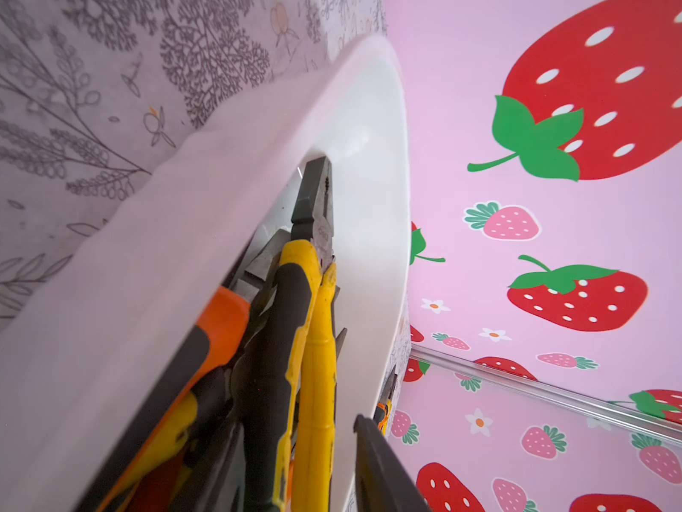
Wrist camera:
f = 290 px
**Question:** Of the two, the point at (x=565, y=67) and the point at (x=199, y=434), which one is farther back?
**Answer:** the point at (x=565, y=67)

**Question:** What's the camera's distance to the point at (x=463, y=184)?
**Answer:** ~41.0 centimetres

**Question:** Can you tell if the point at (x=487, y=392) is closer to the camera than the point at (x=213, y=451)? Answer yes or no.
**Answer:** no

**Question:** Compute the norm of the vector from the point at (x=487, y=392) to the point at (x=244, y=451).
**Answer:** ~88.4 centimetres

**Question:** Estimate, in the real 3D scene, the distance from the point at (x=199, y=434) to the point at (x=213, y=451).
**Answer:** ~1.2 centimetres

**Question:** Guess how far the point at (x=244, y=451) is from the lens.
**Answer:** ~8.3 centimetres

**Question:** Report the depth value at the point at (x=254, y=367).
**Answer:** ~9.0 centimetres

